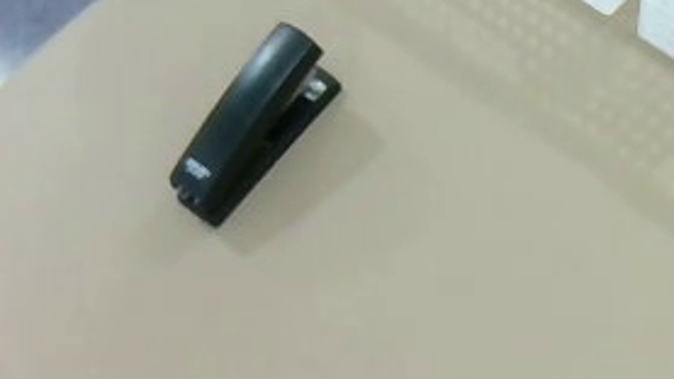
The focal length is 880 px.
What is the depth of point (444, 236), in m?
0.504
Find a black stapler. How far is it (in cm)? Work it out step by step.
Position in the image: (281, 91)
Edges: (182, 204), (317, 47)
Apparent size = sqrt((317 - 182)^2 + (204 - 47)^2) = 207 px
Physical size ≈ 11.7 cm
Depth = focal length * physical size / apparent size = 880 * 11.7 / 207 = 49.7 cm
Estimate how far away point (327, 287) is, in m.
0.493
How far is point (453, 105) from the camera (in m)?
0.541
